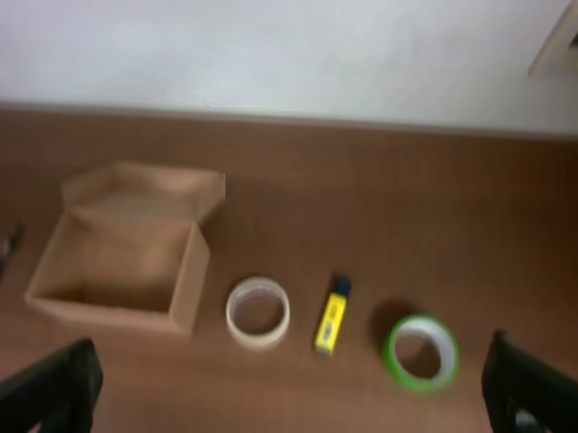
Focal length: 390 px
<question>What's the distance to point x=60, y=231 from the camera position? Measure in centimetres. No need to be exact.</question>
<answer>Close to 54 centimetres.</answer>
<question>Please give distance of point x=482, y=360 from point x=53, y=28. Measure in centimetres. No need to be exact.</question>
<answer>84 centimetres</answer>
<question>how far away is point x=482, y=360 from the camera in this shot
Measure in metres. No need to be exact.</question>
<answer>I'd estimate 0.54 metres.</answer>
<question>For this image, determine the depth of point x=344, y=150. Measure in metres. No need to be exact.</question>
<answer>Somewhere near 0.72 metres.</answer>
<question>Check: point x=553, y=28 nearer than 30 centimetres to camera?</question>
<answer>no</answer>
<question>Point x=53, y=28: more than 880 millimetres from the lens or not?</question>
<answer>no</answer>
